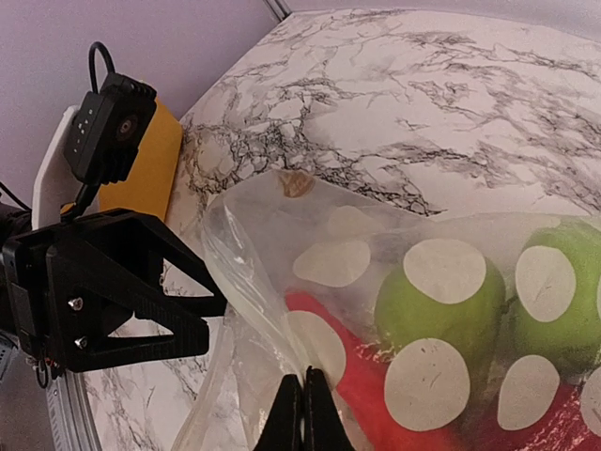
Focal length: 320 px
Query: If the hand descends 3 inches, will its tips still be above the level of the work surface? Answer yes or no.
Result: Yes.
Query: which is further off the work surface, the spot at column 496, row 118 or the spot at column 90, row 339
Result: The spot at column 90, row 339.
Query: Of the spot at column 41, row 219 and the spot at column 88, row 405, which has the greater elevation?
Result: The spot at column 41, row 219.
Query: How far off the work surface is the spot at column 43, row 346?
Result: 6.1 inches.
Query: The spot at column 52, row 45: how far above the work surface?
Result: 11.2 inches.
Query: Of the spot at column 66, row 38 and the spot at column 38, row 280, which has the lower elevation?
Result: The spot at column 38, row 280.
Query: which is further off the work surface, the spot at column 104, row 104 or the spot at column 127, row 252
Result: The spot at column 104, row 104.
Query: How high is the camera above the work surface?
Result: 8.3 inches.
